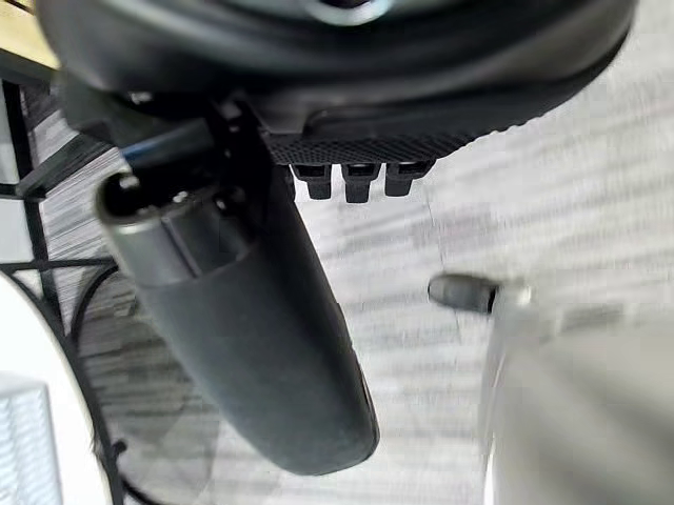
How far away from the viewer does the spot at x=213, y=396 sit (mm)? 76
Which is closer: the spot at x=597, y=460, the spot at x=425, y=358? spot at x=597, y=460
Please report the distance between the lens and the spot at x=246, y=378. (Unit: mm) 71
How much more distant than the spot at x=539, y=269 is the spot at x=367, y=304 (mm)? 126
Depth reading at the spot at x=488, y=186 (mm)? 581
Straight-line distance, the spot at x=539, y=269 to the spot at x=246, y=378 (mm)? 617
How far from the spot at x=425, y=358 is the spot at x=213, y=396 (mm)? 625
